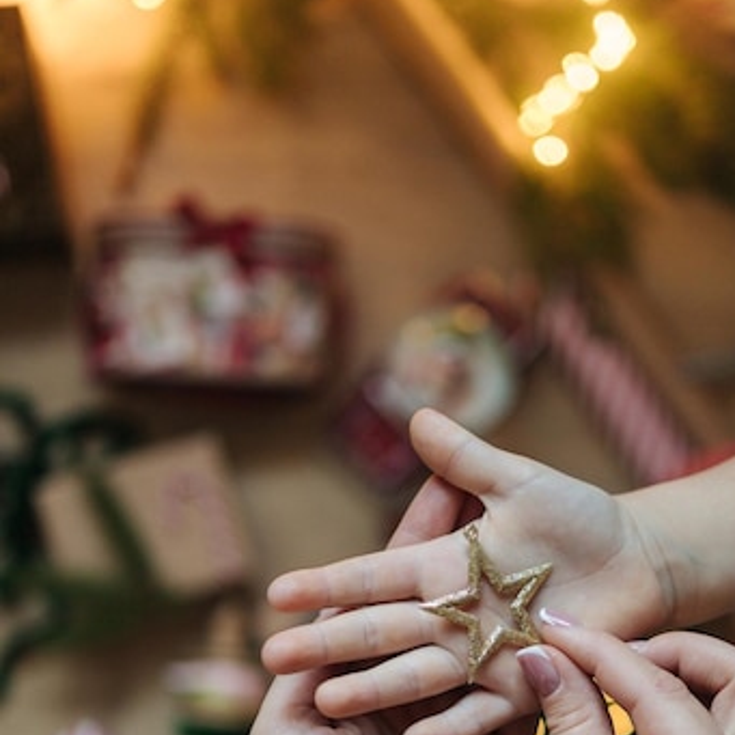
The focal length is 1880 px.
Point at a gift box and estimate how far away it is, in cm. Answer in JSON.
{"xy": [212, 302], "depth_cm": 109.0}
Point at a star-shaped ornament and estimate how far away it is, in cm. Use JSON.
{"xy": [503, 589], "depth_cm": 81.7}
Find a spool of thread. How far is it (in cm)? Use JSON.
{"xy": [218, 725], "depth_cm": 104.7}
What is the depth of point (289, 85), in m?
1.164
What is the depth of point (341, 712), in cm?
79.0
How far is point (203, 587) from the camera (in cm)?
108.2
